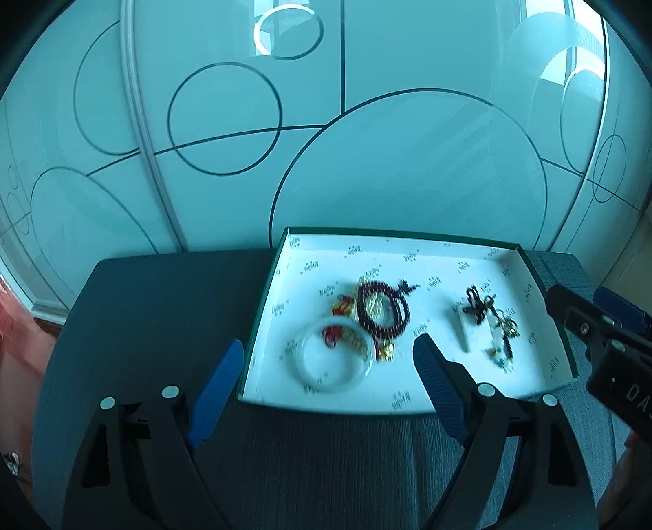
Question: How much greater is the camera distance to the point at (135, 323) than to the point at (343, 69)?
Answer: It's 4 cm deeper.

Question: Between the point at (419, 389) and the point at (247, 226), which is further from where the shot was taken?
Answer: I think the point at (247, 226).

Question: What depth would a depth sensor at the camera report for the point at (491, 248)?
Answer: Close to 29 cm.

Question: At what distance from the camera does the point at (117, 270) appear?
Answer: The depth is 30 cm.

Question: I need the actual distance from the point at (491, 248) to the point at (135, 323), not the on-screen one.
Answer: Estimated: 47 cm.

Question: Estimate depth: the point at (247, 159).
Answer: It's about 27 cm away.

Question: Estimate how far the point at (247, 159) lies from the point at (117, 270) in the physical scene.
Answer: I get 28 cm.

